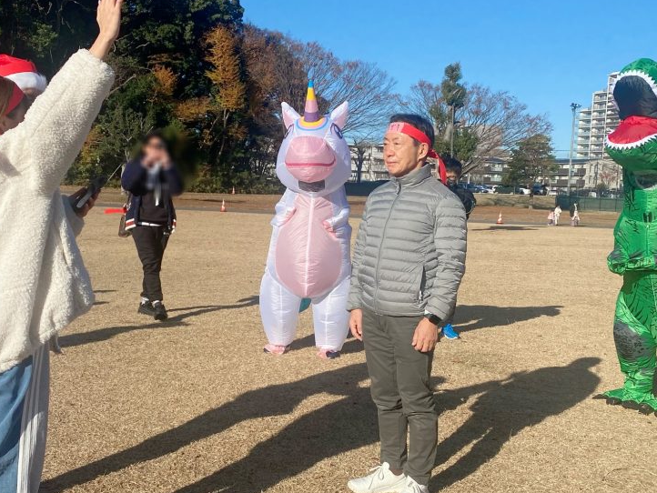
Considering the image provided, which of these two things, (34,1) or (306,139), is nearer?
(34,1)

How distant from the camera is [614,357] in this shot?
780 cm

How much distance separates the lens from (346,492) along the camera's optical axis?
13.6ft

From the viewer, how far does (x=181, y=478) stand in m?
4.20

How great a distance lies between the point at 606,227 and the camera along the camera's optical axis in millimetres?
32990

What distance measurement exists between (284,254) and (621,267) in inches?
105

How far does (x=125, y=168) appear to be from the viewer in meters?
2.45

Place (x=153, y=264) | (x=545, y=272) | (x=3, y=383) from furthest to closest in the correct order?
(x=545, y=272) > (x=153, y=264) > (x=3, y=383)

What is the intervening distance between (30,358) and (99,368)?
380 centimetres

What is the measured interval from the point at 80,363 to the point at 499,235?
20.2m

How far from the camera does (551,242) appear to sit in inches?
896

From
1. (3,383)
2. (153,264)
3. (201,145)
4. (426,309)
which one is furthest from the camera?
(153,264)

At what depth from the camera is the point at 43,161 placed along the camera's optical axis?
2396 mm

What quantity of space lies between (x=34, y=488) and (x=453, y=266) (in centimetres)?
204

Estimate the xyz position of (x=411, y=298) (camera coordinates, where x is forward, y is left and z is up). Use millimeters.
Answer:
(3850, -396, -251)

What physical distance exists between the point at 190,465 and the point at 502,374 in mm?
3436

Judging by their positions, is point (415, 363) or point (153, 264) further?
point (153, 264)

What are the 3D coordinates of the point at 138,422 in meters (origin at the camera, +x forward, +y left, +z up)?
(5.07, 1.22, -1.13)

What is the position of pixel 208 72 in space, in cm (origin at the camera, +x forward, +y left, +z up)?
(413, 62, 90)

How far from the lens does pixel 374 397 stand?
4.14 metres

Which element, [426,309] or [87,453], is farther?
[87,453]

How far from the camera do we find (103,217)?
73.0 ft

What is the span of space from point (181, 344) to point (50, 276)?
495 cm
